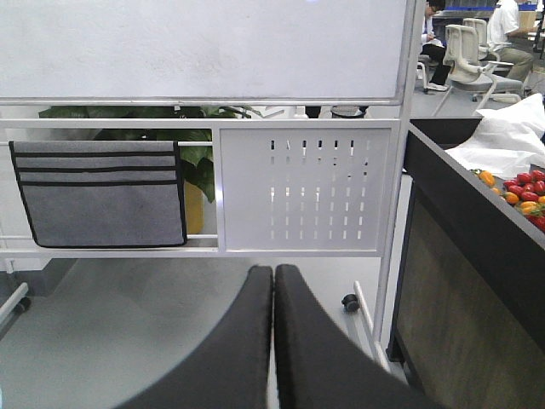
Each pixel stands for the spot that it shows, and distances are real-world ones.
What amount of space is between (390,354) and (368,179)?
590 millimetres

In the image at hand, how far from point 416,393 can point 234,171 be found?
1.006 m

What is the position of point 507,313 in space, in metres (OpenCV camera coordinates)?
(0.385, 0.198, 0.689)

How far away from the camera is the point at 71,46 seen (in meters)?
0.934

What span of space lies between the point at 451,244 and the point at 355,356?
2.912 feet

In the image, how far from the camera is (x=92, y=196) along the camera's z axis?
41.94 inches

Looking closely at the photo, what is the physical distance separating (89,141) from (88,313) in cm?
79.1

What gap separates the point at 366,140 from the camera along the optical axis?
3.354ft

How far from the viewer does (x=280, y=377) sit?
9.6cm

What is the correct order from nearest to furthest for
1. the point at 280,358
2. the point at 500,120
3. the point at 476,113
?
the point at 280,358 < the point at 500,120 < the point at 476,113

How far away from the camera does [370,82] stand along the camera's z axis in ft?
3.188

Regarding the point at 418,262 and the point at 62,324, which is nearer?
the point at 418,262

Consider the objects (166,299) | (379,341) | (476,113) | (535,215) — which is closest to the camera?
(535,215)

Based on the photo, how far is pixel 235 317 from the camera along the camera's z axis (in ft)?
0.288

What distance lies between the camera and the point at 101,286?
1676 millimetres

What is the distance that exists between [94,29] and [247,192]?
50.3 centimetres

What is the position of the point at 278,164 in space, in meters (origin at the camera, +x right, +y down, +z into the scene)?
(0.018, -0.068, 1.049)

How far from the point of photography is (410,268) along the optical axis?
3.650 feet

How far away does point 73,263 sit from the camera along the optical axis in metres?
1.797

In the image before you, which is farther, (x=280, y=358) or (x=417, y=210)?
(x=417, y=210)

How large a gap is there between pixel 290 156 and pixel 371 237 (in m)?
0.319

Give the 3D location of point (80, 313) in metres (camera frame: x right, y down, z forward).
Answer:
(-0.683, 0.438, 1.531)

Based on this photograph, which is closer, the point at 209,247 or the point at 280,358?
the point at 280,358
